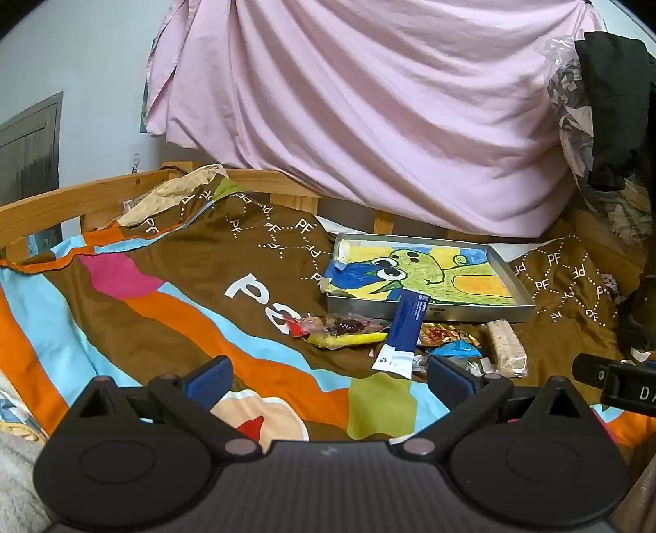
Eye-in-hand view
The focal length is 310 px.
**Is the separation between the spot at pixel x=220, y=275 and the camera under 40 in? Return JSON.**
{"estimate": true}

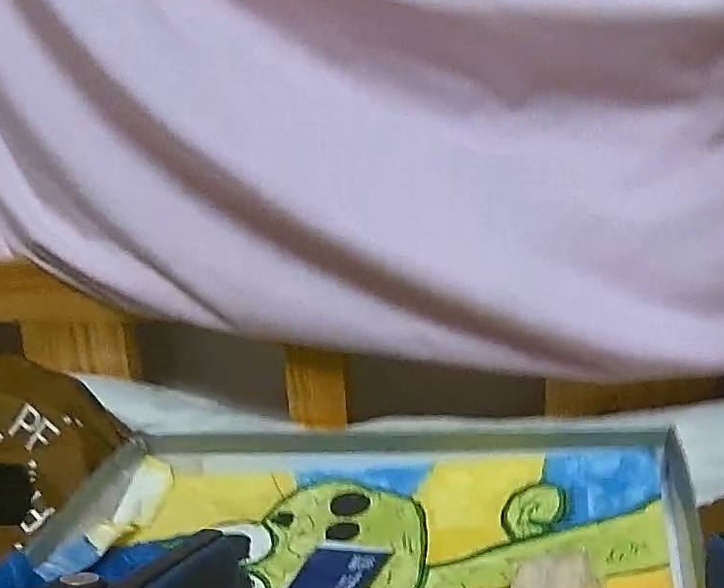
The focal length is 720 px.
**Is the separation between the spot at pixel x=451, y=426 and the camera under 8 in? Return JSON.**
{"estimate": false}

